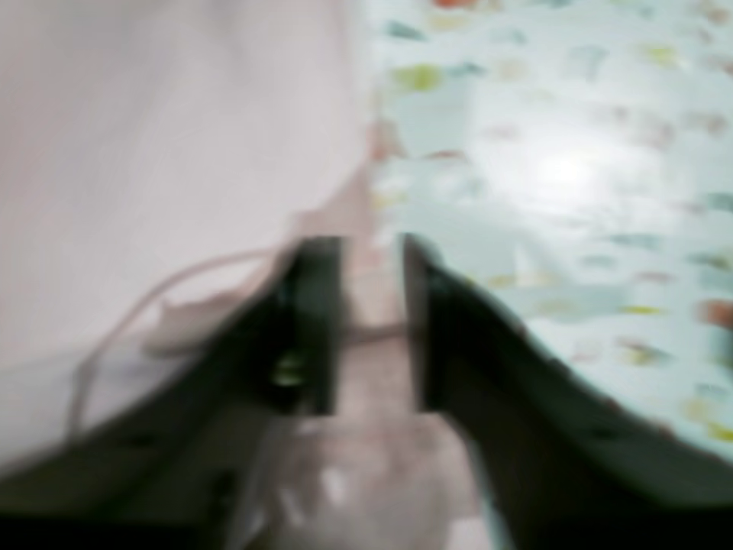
<question>Tell me the distance between the camera and the pink cloth at (107, 153). Report lengths in cm. Reply in plain English.</question>
<answer>16.8 centimetres, roughly.</answer>
<question>I'm wondering how far the pink cloth at (107, 153) is from point (173, 153). Report lengths in cm. Reply in plain English.</question>
<answer>I get 2.6 centimetres.</answer>
<question>what depth is point (205, 244) at
Report lengths in cm. Reply in plain English.</question>
<answer>17.0 centimetres from the camera.</answer>
<question>what is distance of point (434, 27) to the camera
Report lengths in cm. Reply in plain English.</question>
<answer>I'd estimate 17.7 centimetres.</answer>
